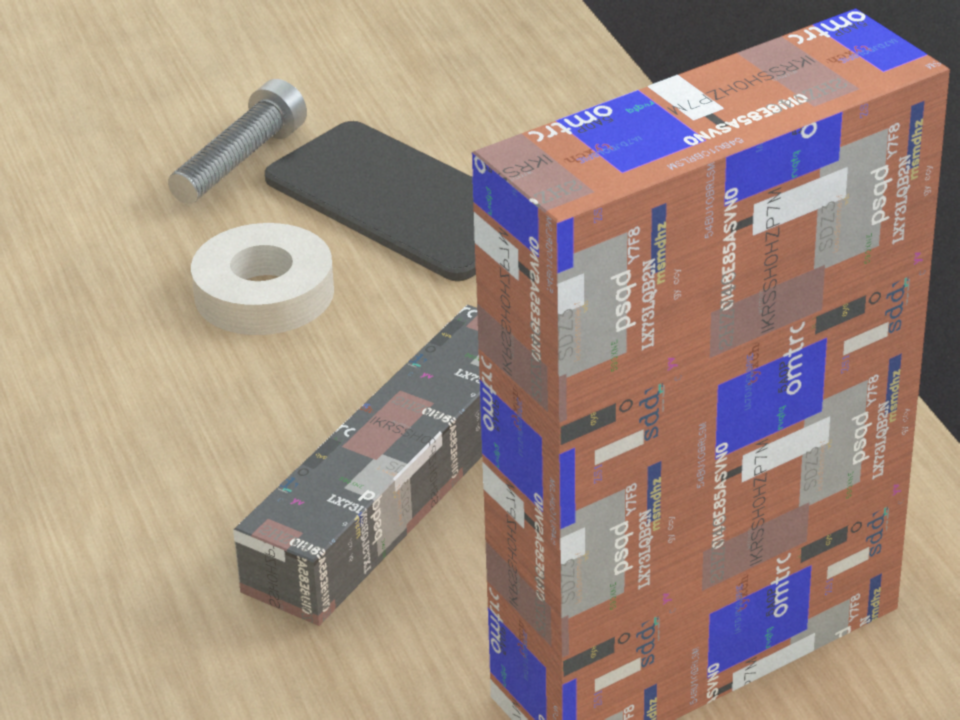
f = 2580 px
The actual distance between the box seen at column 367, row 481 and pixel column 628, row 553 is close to 0.18 metres.
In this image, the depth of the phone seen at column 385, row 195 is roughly 1.38 metres.
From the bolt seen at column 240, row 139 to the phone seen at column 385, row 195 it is 0.09 metres.
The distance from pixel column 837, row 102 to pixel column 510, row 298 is 0.14 metres.
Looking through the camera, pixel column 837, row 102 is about 0.94 metres away.
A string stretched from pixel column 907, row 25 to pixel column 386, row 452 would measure 0.92 metres.
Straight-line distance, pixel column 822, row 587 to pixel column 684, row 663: 0.07 metres.
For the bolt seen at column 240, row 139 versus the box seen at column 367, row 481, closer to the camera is the box.
